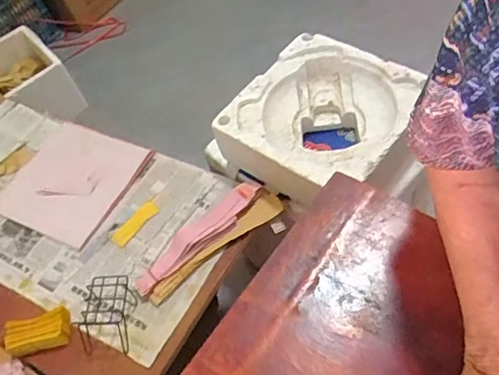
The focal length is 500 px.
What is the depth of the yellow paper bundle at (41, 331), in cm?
85.7
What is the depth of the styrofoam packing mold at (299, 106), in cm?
97.2
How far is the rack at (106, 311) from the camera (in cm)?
84.9
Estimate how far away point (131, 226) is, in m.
0.981
